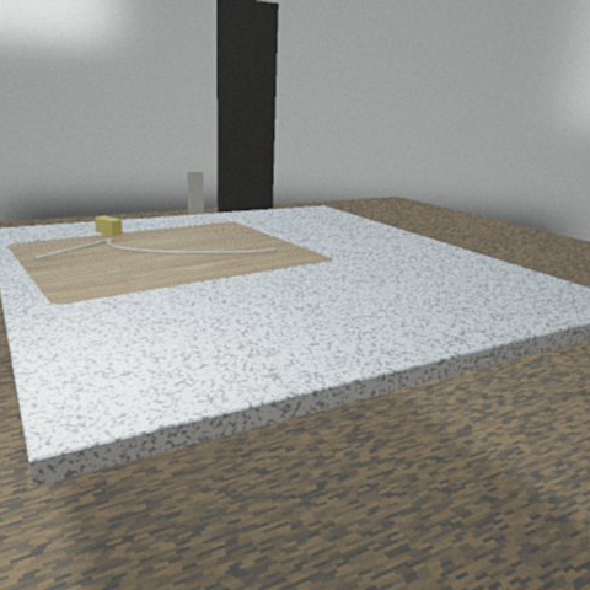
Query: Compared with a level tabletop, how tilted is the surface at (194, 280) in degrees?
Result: about 1 degree
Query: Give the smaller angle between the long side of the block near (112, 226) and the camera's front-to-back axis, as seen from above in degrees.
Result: about 56 degrees
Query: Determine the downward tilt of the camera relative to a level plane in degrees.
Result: about 19 degrees
